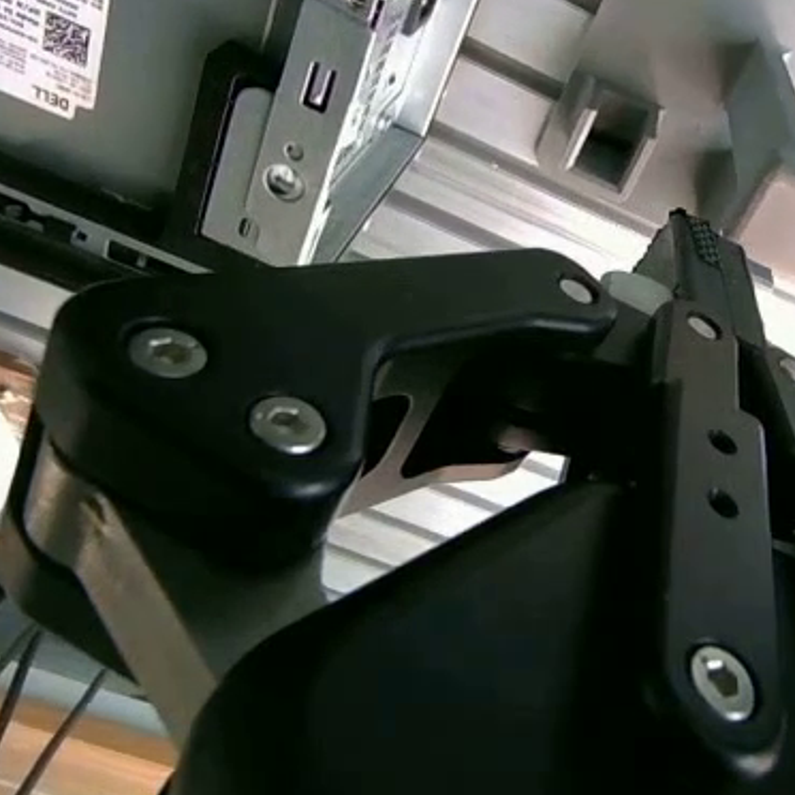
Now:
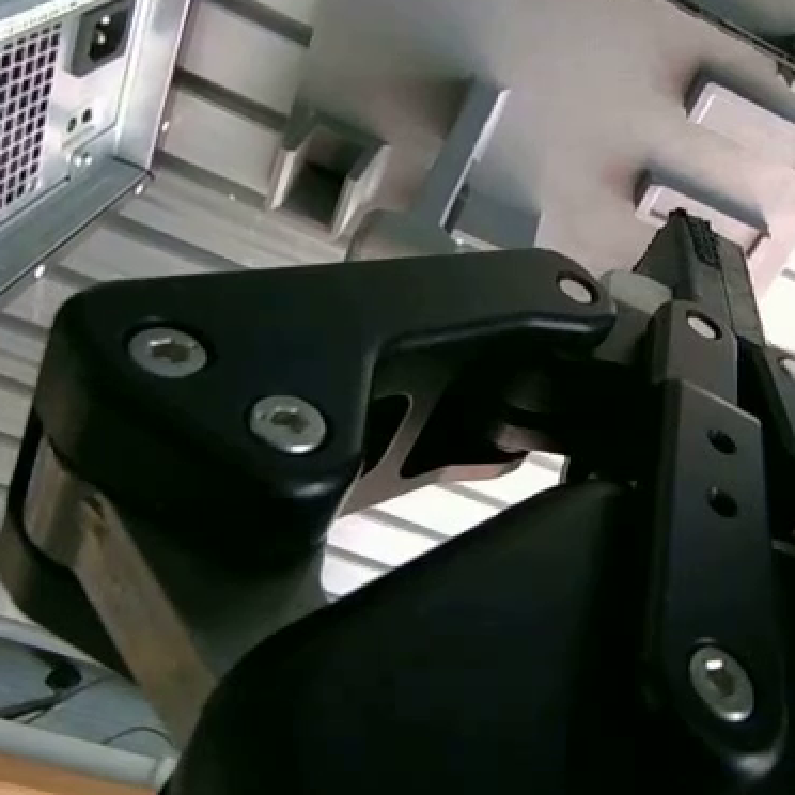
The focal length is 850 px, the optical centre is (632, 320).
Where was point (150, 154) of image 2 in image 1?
[427, 123]
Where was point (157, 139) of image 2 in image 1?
[435, 109]
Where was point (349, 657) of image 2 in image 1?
on the gripper
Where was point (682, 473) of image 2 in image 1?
on the gripper
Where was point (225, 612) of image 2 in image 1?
on the gripper
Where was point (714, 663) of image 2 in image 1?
on the gripper
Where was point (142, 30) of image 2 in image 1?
out of view
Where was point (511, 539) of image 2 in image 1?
on the gripper
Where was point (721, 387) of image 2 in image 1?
on the gripper
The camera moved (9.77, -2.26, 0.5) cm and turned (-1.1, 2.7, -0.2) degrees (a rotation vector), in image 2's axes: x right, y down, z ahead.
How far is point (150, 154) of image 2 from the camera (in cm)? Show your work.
Same point in image 1: (427, 123)
Lens distortion: small
Without the rotation = (427, 123) rotated by (1.1, -2.7, 0.2) degrees = (384, 102)
Shift in x = 384 - 150 = 234 px
Pixels from centre = 384 - 632 = -248 px
Depth = (focal length * move right - pixels from centre * move ahead) / shift = (850 * 9.77 - (-248) * 0.5) / 234 = (8304.5 - (-124)) / 234 = 8428.5 / 234 = 36.0 cm
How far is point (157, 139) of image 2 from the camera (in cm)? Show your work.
Same point in image 1: (435, 109)
Lens distortion: small
Without the rotation = (435, 109) rotated by (1.1, -2.7, 0.2) degrees = (392, 88)
Shift in x = 392 - 157 = 235 px
Pixels from centre = 392 - 632 = -240 px
Depth = (focal length * move right - pixels from centre * move ahead) / shift = (850 * 9.77 - (-240) * 0.5) / 235 = (8304.5 - (-120)) / 235 = 8424.5 / 235 = 35.8 cm
